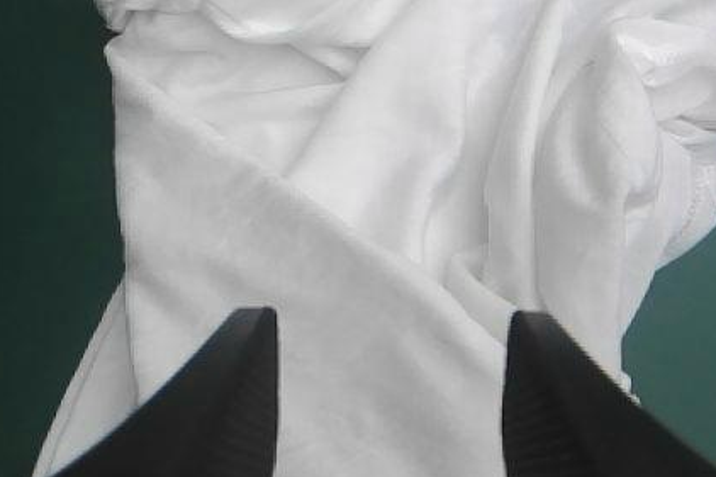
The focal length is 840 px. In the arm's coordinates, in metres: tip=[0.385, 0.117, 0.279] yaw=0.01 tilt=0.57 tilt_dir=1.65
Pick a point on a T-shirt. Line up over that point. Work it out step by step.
T-shirt: at (401, 87)
Going straight down, the gripper lands at: (402, 342)
Offset right in the picture ~ -0.003 m
Offset up in the picture ~ 0.095 m
Picture right, in the arm's axes = (cos(yaw), sin(yaw)) = (cos(0.01), sin(0.01)) = (1.000, 0.010)
Picture up, in the arm's axes = (-sin(yaw), cos(yaw)) = (-0.010, 1.000)
Move = offset right * picture right + offset up * picture up = -0.003 * (1.000, 0.010) + 0.095 * (-0.010, 1.000) = (-0.004, 0.095) m
Target = tip + move = (0.385, 0.117) + (-0.004, 0.095) = (0.381, 0.212) m
Length of the move = sqrt((-0.004)**2 + 0.095**2) = 0.095 m
Already lined up (within 0.02 m)? 0.095 >= 0.02, so no
